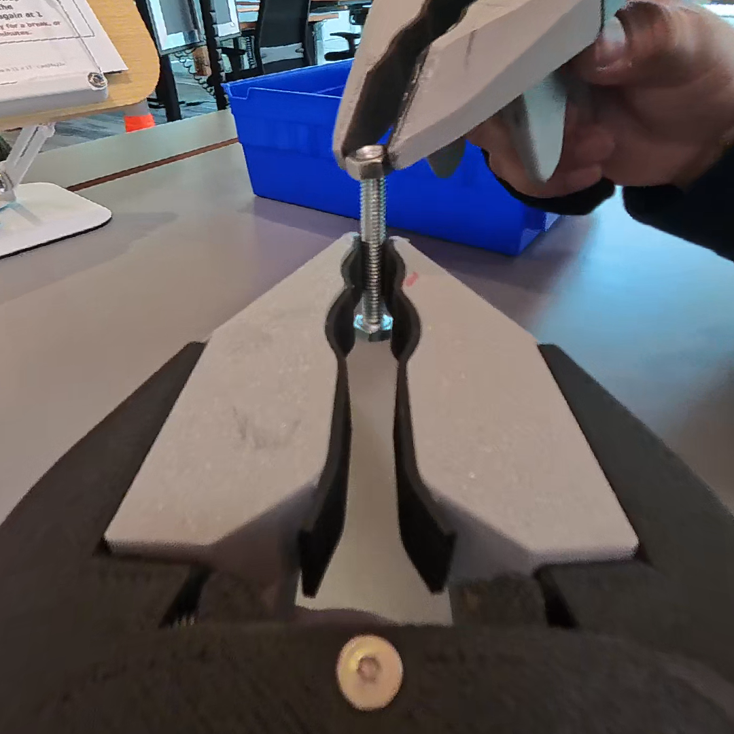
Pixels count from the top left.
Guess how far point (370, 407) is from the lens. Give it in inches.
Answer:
10.6 inches
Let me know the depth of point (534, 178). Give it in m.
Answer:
0.155 meters
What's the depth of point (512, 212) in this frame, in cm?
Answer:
36.8 centimeters
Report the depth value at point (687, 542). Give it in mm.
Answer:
68 millimeters
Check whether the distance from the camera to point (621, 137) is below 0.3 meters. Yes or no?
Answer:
Yes
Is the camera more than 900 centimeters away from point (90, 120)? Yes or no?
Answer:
No
